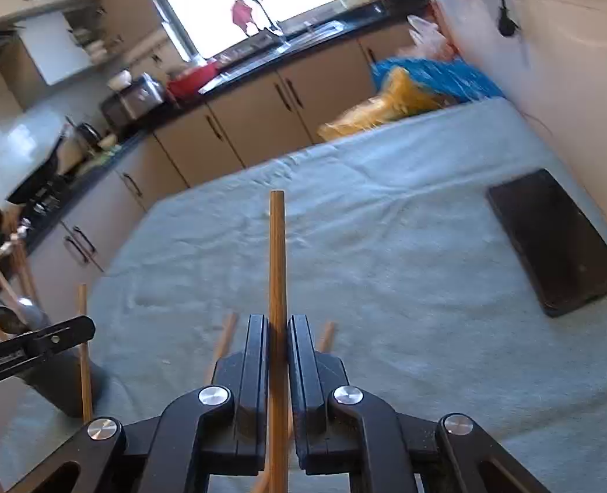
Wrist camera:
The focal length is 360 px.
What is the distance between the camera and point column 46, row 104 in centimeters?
154.6

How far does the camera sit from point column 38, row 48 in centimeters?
120.4

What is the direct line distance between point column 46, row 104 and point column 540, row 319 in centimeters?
227.6

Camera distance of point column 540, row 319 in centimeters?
21.5

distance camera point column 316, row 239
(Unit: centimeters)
40.3

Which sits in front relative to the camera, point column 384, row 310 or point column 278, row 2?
point column 384, row 310

